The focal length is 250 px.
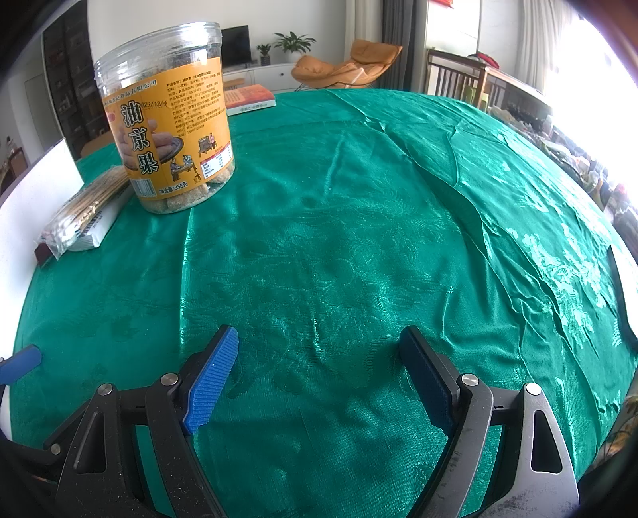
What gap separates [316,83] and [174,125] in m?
2.066

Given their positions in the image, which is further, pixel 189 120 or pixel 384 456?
pixel 189 120

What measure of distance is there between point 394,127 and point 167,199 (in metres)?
0.320

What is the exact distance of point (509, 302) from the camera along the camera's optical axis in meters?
0.129

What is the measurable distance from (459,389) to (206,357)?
0.312 ft

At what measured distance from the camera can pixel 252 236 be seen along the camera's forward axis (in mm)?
176

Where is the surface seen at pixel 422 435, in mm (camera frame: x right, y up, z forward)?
(53, -80, 90)

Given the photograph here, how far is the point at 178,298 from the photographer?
0.144 m

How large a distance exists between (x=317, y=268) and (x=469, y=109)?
2.179 feet

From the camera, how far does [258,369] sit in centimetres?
11.7

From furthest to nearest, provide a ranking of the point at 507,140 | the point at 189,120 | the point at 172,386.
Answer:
the point at 507,140, the point at 189,120, the point at 172,386

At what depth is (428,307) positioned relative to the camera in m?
0.134

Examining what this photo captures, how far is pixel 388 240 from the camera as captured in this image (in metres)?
0.168

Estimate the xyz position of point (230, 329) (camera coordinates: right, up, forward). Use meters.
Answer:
(-0.039, -0.029, 0.110)

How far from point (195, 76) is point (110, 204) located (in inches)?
6.51

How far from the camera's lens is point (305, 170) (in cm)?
23.0

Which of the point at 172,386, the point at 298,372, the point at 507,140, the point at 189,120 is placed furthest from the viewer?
the point at 507,140

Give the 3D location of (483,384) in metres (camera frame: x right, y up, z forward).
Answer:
(0.060, -0.041, 0.064)

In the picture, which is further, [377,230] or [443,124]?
[443,124]

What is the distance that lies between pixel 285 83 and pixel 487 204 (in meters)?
2.895

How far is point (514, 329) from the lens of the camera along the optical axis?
4.57 inches

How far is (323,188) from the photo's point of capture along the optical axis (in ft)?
0.686

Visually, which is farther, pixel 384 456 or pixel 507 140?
pixel 507 140
